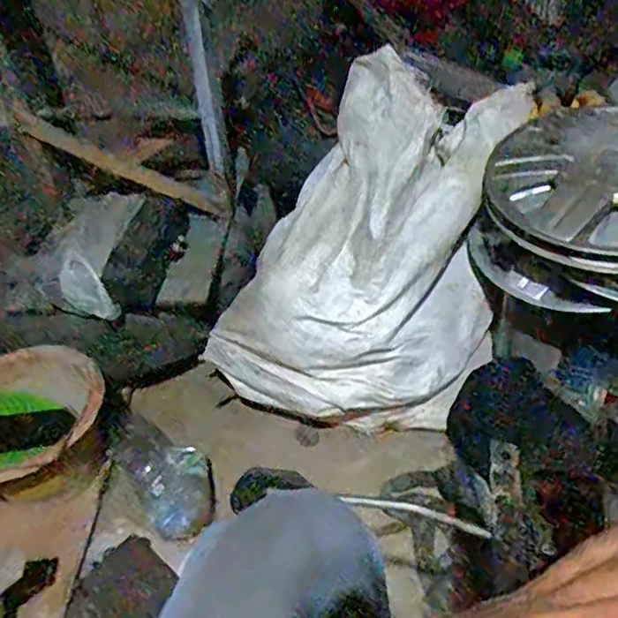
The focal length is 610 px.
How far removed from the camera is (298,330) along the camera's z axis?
0.929m

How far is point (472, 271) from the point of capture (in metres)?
0.983

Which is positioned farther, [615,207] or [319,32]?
[319,32]

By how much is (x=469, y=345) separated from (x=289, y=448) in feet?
1.131

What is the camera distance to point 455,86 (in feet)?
3.337

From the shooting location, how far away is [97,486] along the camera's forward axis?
92.9 cm

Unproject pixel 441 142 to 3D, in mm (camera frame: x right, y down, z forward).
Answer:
(221, -277, 1014)

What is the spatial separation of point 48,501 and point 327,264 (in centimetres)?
54.0

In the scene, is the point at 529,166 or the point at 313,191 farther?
the point at 313,191

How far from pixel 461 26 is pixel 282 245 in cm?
46.4

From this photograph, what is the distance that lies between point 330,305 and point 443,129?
37.7 cm

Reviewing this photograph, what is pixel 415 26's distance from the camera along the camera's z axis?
3.278 feet

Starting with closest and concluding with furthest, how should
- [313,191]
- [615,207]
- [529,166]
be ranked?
[615,207] < [529,166] < [313,191]

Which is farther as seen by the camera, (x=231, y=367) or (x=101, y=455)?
(x=231, y=367)

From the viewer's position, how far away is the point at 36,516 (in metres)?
0.892

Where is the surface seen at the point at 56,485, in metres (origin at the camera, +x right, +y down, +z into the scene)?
(-0.373, 0.261, 0.903)

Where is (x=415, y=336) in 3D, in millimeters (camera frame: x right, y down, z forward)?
(163, 43, 934)

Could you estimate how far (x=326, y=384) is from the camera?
95.4 centimetres

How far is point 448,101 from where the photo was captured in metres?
1.015

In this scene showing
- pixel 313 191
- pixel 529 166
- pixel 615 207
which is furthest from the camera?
pixel 313 191

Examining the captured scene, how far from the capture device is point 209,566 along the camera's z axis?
401 millimetres

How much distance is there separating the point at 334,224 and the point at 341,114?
215 millimetres

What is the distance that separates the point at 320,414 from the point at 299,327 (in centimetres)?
14.9
